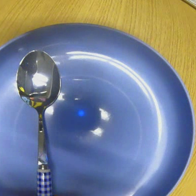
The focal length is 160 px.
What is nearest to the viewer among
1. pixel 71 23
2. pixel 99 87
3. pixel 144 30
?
pixel 71 23

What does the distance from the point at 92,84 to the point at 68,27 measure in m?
0.058

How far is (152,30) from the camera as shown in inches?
6.80

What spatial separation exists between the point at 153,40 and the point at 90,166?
167mm

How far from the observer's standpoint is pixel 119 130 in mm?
139

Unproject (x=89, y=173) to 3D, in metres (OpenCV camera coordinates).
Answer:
(-0.005, 0.074, 0.128)

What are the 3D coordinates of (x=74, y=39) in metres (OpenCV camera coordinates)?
(-0.015, -0.058, 0.132)

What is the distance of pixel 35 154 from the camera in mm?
120

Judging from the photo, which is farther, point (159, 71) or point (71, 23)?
point (159, 71)

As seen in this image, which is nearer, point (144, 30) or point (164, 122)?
point (164, 122)

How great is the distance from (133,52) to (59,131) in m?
0.103

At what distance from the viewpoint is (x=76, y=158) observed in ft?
0.422

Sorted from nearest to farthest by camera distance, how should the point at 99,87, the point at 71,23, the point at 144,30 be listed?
the point at 71,23, the point at 99,87, the point at 144,30

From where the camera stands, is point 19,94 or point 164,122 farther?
point 164,122

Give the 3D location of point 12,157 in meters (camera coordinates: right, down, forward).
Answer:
(-0.071, 0.057, 0.115)

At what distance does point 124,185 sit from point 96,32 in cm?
15.6

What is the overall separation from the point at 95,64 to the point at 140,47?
0.147ft

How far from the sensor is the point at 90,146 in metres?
0.133

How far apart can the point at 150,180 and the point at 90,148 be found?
0.071 meters

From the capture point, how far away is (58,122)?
0.428 feet

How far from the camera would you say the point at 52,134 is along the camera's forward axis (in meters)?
0.128

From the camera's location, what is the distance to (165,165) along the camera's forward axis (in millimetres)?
135

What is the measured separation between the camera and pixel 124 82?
0.145 meters
